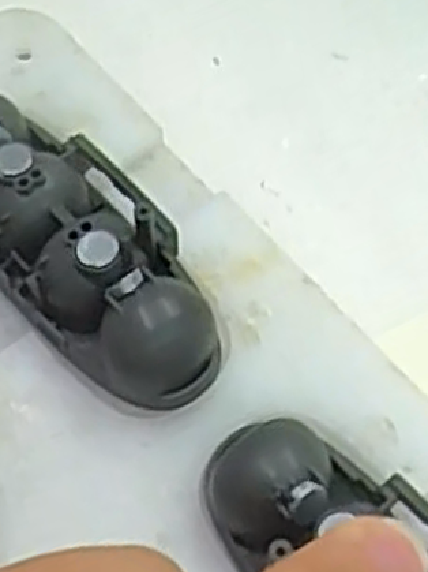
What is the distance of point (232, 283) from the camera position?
0.167 meters

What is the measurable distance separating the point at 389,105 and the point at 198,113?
3.8 cm

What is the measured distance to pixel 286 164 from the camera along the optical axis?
0.199 m

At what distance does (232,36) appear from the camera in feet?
0.698

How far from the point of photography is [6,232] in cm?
16.0

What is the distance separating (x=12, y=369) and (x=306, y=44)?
95mm

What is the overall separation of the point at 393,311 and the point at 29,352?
67 millimetres

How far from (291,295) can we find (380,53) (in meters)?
0.071

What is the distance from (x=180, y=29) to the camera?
0.211 meters

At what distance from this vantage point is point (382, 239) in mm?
193

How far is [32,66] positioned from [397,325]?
0.081 m

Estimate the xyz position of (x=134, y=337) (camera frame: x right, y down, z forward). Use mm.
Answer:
(-12, 7, 149)

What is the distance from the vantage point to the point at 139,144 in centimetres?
18.0

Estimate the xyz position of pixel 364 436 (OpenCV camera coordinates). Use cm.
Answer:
(2.3, 2.2, 15.7)

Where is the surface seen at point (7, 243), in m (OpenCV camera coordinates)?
(-0.033, -0.007, 0.161)

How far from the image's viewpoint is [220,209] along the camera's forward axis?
0.172 m

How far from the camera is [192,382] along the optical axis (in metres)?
0.153

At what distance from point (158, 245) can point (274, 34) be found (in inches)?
2.88
